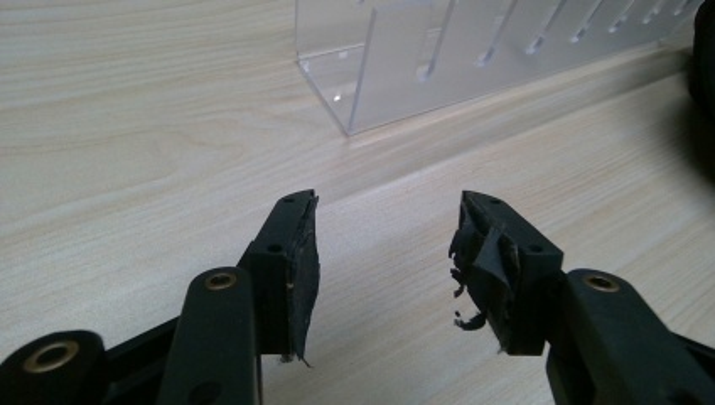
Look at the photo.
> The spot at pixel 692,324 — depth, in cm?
Estimated at 16.4 cm.
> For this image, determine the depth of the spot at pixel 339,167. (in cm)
I'd say 18.0 cm.
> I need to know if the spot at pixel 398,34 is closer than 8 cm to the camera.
Nope.
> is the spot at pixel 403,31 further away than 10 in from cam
Nope.
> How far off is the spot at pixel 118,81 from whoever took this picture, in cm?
Somewhere near 18.8 cm.
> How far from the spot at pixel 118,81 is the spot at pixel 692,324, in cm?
About 29.9 cm.
